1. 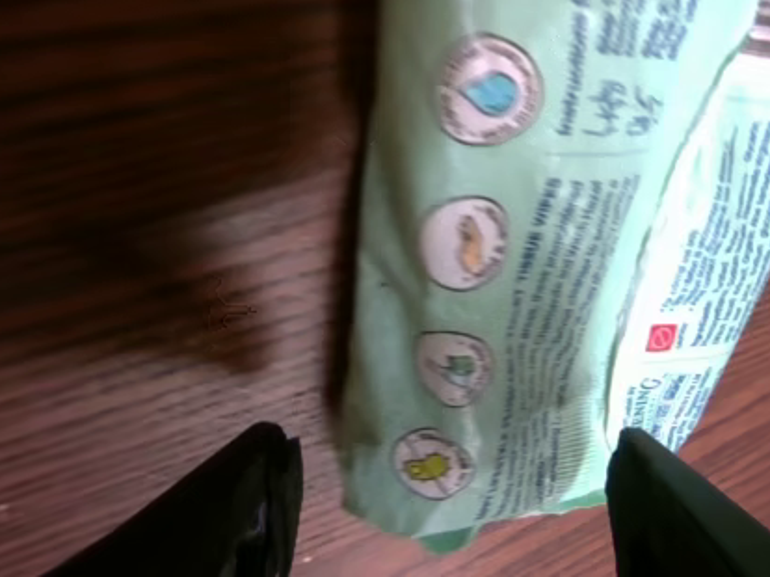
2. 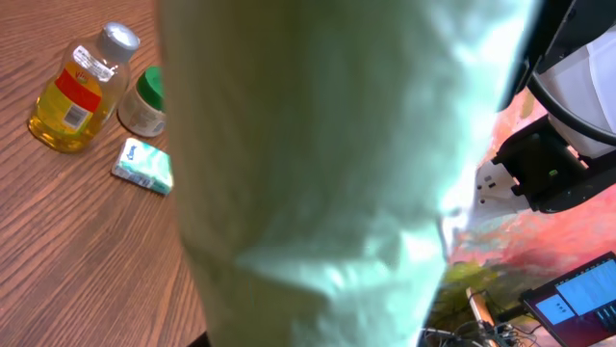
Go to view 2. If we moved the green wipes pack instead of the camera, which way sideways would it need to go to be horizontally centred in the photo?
Right.
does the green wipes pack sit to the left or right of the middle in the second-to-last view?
Right.
